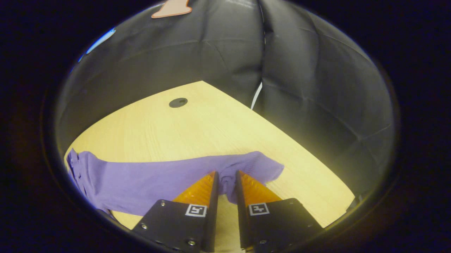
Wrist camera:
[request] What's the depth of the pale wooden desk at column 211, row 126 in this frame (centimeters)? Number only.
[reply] 19.4
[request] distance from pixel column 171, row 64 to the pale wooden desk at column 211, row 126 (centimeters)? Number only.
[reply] 32.5
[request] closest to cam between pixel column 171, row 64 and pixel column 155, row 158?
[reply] pixel column 155, row 158
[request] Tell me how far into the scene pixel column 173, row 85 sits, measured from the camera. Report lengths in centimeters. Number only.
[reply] 36.2
